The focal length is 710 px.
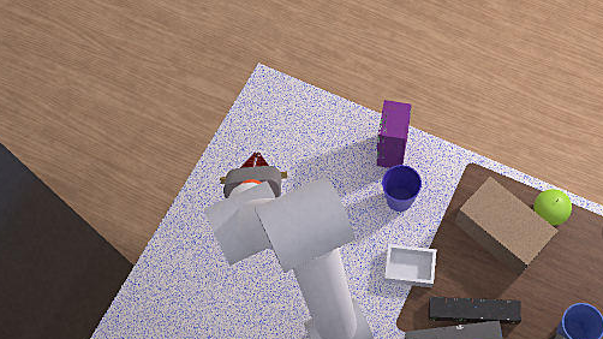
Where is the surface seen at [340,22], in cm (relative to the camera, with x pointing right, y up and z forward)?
(14.5, 54.1, 263.8)

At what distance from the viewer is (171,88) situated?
2581 millimetres

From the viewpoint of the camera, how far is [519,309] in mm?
1486

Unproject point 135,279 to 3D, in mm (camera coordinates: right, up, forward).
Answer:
(-372, -248, 1627)

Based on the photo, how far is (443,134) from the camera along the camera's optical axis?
2.421 meters

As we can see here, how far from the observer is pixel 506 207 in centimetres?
152.3

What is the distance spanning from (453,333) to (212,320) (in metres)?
0.527

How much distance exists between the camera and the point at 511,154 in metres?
2.370

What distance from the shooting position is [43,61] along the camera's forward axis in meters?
2.668

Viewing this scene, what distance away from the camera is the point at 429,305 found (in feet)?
4.980

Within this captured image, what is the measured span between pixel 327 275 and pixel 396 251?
0.540m

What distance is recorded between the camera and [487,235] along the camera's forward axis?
1.516 metres

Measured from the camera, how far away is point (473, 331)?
1480mm

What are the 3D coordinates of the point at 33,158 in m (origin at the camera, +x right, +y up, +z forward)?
(-0.912, 0.037, 2.512)
